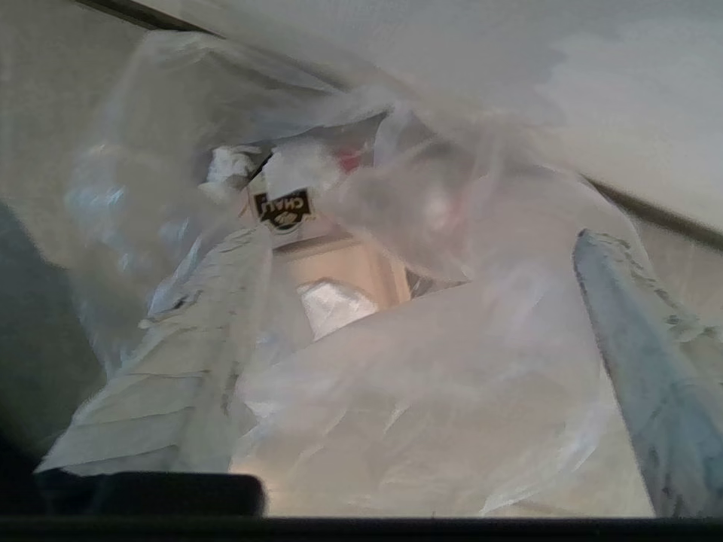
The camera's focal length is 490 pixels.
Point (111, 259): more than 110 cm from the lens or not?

No

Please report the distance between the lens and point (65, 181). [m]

~0.446 m

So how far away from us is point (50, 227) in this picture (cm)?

~45.4 cm

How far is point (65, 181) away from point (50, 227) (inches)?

~1.8 in

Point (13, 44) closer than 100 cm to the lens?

Yes

